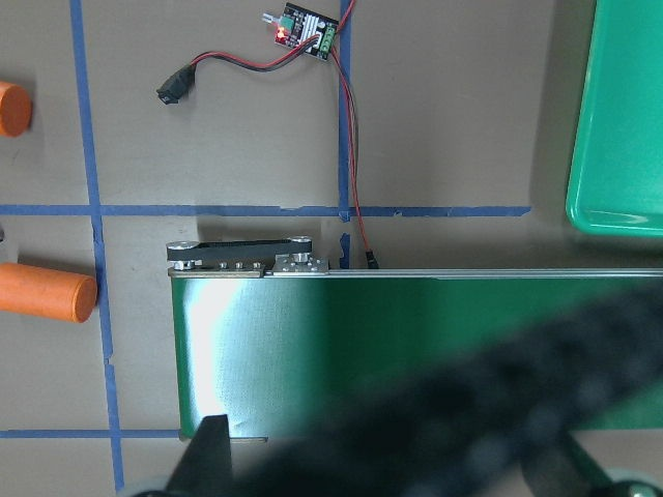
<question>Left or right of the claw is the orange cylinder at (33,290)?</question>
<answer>left</answer>
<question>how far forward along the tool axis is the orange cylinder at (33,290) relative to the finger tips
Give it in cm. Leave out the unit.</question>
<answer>27.3</answer>
